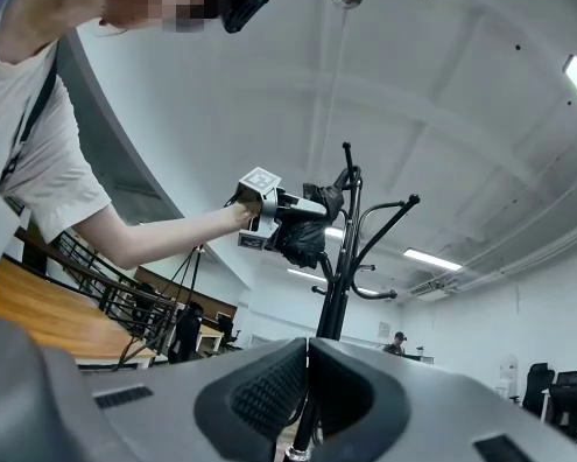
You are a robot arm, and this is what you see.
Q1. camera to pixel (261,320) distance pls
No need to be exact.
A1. 217in

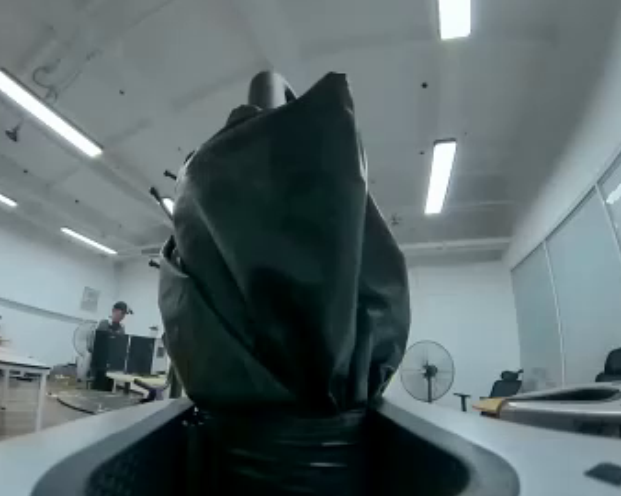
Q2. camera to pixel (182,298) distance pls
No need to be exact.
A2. 4in

